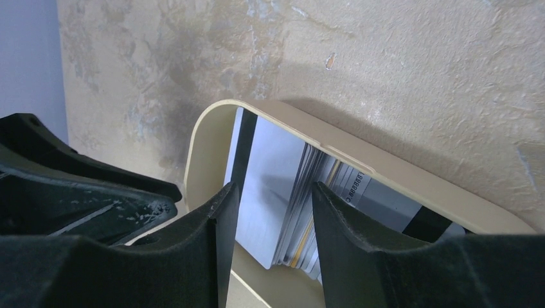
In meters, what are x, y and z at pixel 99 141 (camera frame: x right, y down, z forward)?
(-0.236, -0.023, 0.368)

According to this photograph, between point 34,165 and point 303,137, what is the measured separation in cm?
14.6

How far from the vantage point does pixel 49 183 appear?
0.15 metres

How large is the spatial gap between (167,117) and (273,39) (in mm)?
137

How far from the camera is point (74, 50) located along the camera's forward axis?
0.37 metres

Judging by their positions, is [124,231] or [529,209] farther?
[124,231]

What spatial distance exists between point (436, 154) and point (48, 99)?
21.32 inches

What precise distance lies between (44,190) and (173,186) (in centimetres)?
7.7

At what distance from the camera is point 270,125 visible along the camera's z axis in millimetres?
151

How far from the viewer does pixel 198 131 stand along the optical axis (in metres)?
0.17

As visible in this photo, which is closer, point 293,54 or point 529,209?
point 529,209

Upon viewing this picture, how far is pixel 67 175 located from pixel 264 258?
0.407 ft

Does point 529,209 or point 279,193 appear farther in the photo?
point 279,193

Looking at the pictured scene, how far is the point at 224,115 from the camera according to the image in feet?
0.55

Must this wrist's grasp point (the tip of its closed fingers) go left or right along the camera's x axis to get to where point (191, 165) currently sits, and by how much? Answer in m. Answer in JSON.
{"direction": "left", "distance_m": 0.054}

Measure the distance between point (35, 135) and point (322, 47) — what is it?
0.19 m

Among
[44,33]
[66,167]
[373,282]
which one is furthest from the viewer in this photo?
[44,33]

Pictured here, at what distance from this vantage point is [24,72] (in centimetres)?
40.3

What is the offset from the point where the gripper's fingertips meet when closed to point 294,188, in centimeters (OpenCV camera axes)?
(1.1, 0.1, 0.2)

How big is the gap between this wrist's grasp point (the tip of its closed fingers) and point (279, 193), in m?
0.009

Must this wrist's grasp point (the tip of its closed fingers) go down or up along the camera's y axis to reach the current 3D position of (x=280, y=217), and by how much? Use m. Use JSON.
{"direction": "down", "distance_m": 0.018}

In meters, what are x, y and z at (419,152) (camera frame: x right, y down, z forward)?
(0.069, -0.003, 0.136)

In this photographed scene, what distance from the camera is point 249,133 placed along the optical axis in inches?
6.36

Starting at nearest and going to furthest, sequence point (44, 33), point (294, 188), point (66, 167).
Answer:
point (294, 188), point (66, 167), point (44, 33)

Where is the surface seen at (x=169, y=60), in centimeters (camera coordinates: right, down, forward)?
(-9.5, -8.6, 24.4)

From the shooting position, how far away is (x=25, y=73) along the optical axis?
0.41 meters

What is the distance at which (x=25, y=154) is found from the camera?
0.594 ft
